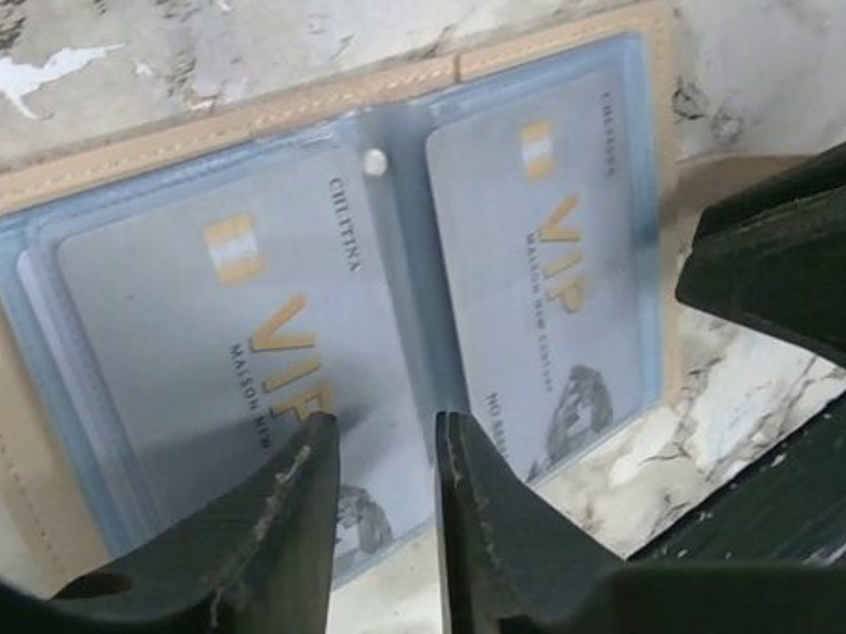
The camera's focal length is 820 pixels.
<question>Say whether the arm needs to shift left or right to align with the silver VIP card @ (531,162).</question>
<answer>right</answer>
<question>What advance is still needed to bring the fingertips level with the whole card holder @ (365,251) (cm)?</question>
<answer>approx. 3.1 cm</answer>
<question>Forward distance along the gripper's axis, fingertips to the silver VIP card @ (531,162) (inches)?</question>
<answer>approx. 2.2 in</answer>
